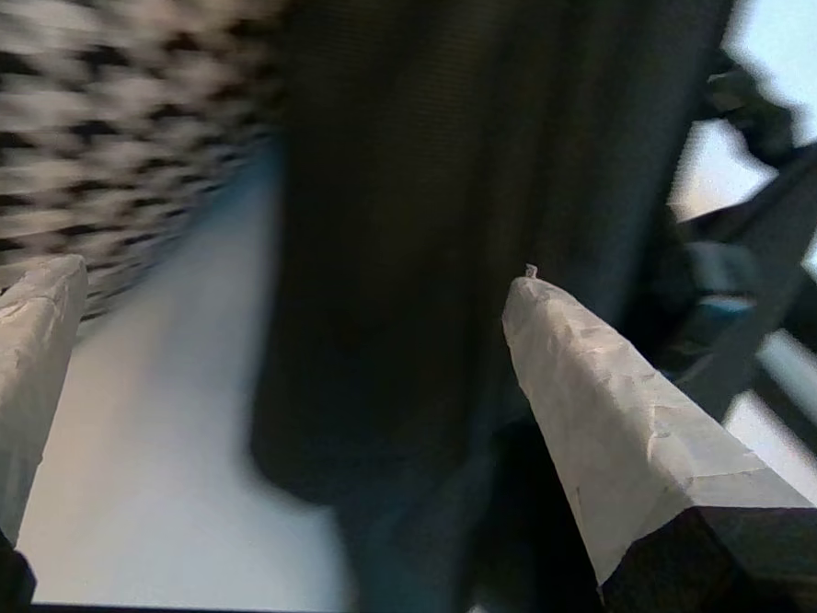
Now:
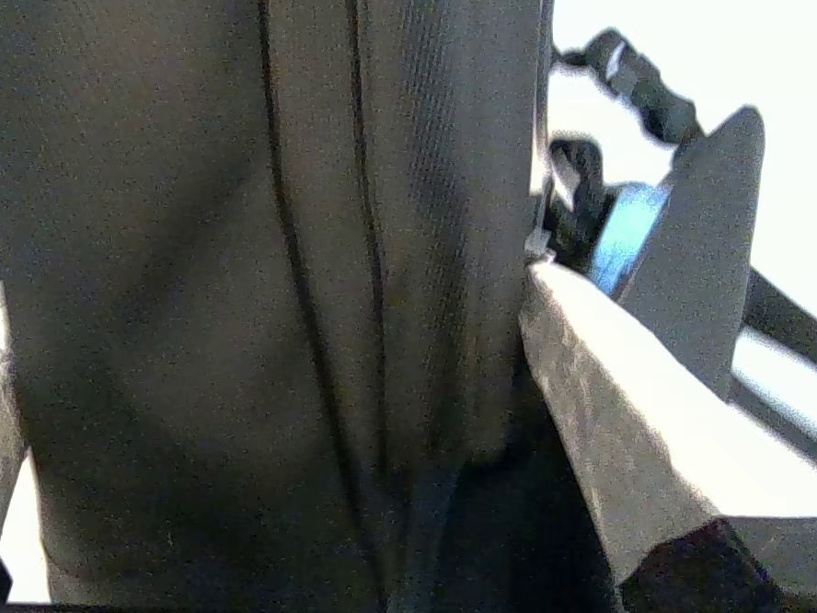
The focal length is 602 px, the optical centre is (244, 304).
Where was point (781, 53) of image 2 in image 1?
out of view
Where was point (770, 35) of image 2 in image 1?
out of view
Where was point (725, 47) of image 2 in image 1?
out of view
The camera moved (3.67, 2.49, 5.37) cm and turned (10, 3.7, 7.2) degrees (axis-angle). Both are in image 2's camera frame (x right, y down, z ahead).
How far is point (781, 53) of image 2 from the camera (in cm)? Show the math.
Match in image 1: out of view, so can't triangulate
Depth ≈ 33.3 cm
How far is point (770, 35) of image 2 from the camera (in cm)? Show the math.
Match in image 1: out of view, so can't triangulate
Depth ≈ 33.0 cm
